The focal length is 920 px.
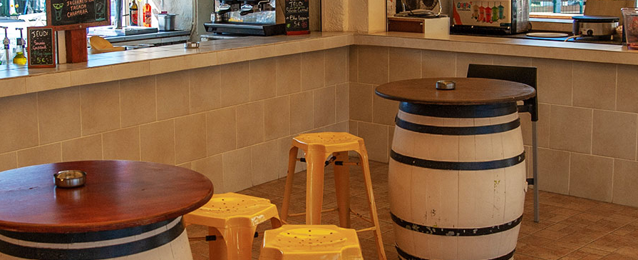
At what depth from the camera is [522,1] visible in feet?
23.9

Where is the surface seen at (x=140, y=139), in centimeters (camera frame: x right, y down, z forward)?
(-108, 6, 550)

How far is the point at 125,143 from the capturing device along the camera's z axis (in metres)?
5.39

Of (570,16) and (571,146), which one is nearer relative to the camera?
(571,146)

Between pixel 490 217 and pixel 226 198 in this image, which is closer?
pixel 226 198

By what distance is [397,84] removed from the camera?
477 centimetres

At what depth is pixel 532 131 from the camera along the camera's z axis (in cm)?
629

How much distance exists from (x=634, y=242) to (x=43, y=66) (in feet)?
11.3

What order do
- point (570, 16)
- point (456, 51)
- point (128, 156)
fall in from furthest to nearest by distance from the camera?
point (570, 16) > point (456, 51) > point (128, 156)

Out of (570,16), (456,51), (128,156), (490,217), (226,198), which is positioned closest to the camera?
(226,198)

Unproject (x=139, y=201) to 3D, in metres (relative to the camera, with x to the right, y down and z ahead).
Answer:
(-0.52, 0.21, 2.64)

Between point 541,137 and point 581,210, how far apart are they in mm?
659

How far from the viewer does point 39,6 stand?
7510mm

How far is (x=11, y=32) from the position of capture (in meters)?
7.50

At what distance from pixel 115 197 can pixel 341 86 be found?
454cm

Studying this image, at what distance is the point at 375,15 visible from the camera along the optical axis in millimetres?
7136

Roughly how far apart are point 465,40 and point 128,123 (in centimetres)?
254

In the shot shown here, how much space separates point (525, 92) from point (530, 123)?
203cm

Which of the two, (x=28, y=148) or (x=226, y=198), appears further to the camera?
(x=28, y=148)

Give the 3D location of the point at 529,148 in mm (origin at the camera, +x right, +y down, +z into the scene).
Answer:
(1429, 121, 6372)

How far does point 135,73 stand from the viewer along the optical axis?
5.24m

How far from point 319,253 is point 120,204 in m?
0.81

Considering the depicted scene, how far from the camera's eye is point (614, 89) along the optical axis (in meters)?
5.93
